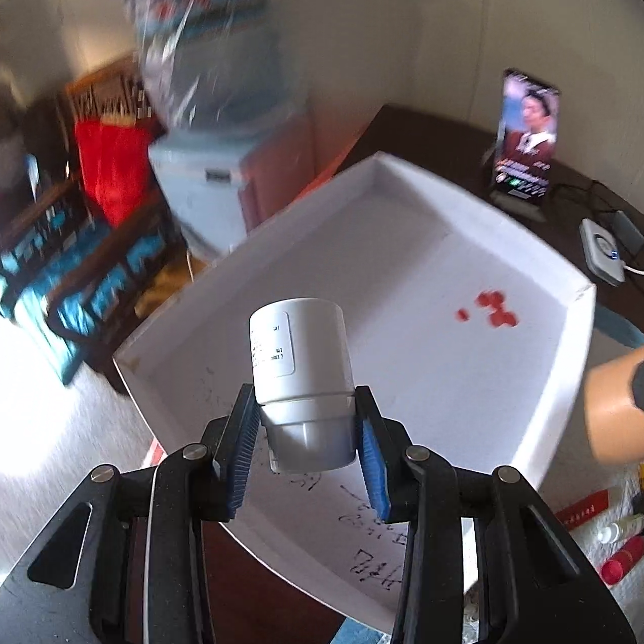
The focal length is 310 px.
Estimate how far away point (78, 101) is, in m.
0.649
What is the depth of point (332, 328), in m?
0.107
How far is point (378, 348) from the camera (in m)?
0.215
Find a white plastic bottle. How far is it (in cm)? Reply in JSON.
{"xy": [300, 357], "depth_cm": 9.9}
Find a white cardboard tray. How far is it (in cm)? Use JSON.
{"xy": [390, 242], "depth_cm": 26.7}
